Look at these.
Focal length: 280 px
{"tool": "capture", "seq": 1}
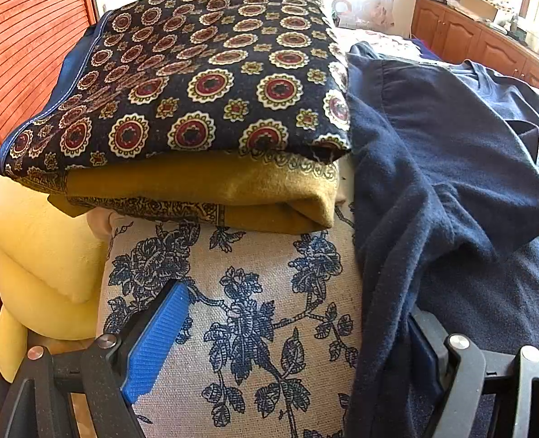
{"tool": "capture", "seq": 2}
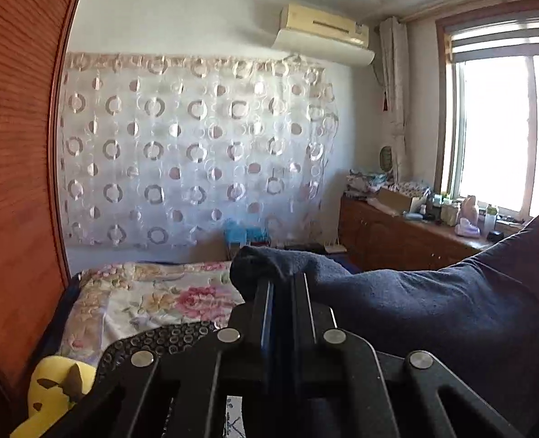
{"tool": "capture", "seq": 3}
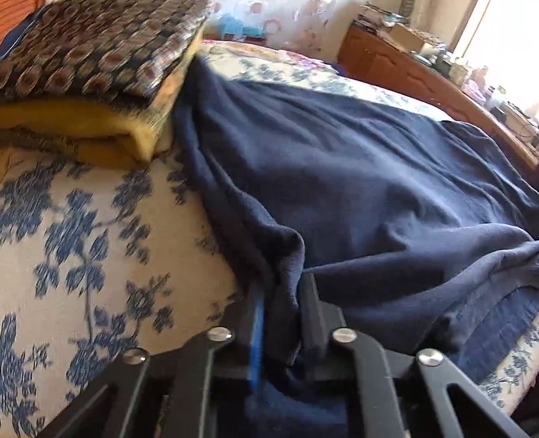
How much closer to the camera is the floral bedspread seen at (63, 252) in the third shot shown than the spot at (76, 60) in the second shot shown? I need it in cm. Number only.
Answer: 128.8
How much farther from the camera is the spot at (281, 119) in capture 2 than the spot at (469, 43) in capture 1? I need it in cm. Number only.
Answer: 89.3
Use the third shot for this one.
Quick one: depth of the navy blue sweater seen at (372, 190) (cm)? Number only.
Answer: 16.2
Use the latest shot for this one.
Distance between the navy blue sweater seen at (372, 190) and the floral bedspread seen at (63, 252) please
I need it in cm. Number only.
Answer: 17.5
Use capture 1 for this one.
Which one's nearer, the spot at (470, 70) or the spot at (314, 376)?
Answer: spot at (314, 376)
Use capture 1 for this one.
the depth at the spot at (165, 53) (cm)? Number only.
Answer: 10.8
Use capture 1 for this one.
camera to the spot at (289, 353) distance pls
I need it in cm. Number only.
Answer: 10.0
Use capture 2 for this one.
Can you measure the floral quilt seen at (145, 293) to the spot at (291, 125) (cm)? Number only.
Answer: 157.1
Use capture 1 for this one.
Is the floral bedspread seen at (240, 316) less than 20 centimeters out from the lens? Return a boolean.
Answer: true
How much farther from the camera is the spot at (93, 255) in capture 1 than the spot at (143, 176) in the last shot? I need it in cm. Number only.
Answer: 7.4
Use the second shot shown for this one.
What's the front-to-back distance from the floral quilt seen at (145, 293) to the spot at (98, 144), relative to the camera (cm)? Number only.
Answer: 59.3
